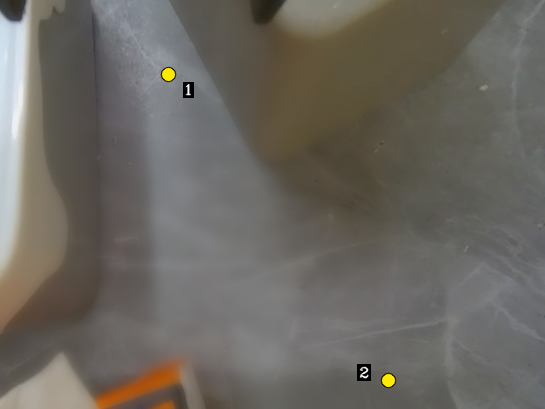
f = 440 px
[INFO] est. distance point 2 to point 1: 0.174 meters
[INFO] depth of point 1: 0.231 meters
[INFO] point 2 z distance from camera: 0.213 meters
